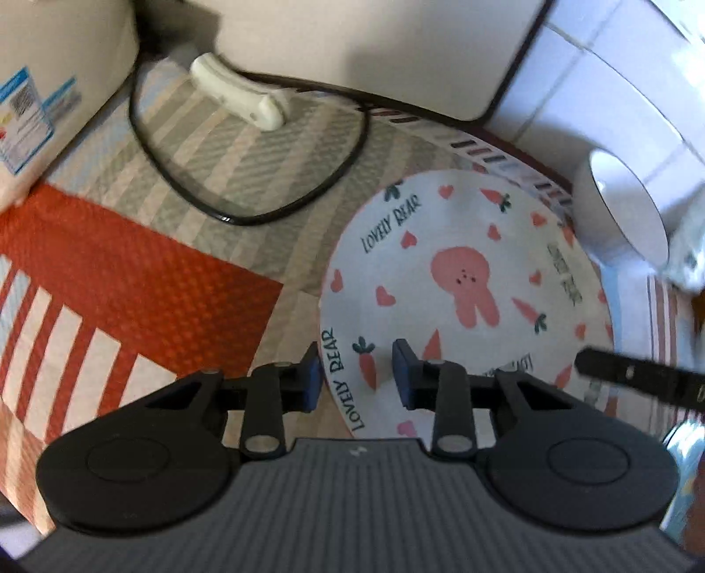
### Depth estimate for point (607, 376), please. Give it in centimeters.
13.3

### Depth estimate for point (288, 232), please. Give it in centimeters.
19.3

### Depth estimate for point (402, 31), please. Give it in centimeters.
19.0

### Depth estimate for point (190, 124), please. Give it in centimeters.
20.9

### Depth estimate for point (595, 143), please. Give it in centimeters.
23.4

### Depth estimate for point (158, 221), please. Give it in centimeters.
17.7

